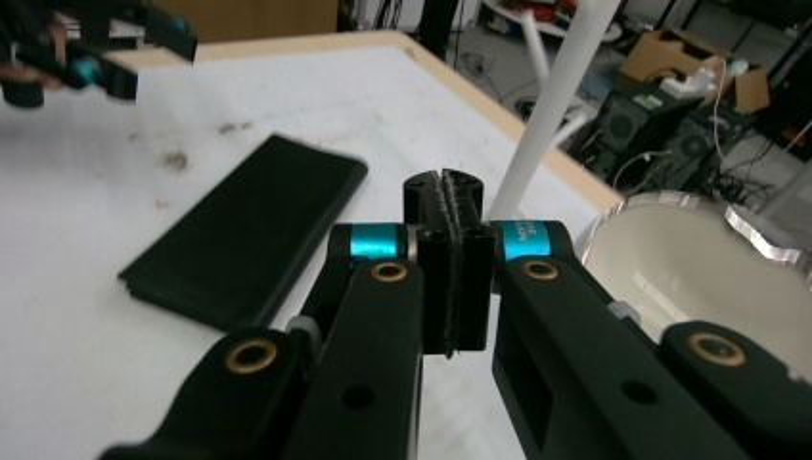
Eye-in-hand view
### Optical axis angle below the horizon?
44 degrees.

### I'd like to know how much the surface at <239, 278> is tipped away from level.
1 degree.

